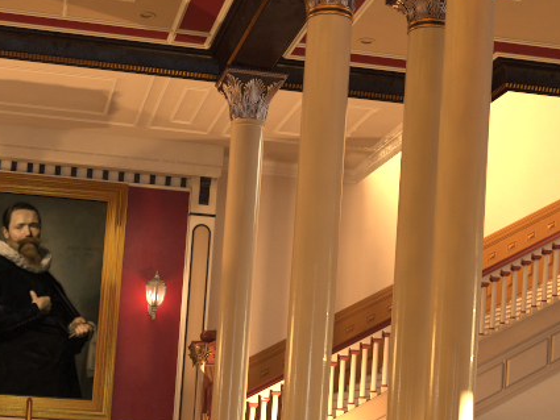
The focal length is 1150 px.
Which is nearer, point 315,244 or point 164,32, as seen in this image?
point 315,244

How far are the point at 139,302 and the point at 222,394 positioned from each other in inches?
202

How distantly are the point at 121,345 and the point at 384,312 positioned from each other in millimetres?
4058

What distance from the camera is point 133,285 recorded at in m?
16.5

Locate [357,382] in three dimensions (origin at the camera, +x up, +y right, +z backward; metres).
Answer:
(-2.61, 1.23, -17.18)

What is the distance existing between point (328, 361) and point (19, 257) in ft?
28.2

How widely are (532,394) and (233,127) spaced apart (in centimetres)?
497

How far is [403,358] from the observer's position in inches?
344

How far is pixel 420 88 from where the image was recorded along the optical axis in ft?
30.1

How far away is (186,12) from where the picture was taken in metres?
11.6

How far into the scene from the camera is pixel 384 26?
38.5 ft

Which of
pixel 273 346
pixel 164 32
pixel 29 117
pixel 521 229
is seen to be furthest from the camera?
pixel 521 229

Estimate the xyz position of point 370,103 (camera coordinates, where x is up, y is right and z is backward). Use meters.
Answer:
(1.29, 1.11, -14.52)

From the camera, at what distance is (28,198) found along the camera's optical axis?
16.4 metres

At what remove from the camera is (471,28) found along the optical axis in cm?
840

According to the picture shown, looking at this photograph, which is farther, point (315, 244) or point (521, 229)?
point (521, 229)

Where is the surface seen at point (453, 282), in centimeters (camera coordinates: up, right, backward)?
(-51, 122, -802)

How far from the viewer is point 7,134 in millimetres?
16086

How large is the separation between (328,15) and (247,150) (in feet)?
10.5

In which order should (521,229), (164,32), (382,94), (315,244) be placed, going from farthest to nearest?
(521,229), (382,94), (164,32), (315,244)

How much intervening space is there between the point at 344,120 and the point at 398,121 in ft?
20.7

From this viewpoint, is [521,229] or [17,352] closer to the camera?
[17,352]

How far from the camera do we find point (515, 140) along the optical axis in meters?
18.5
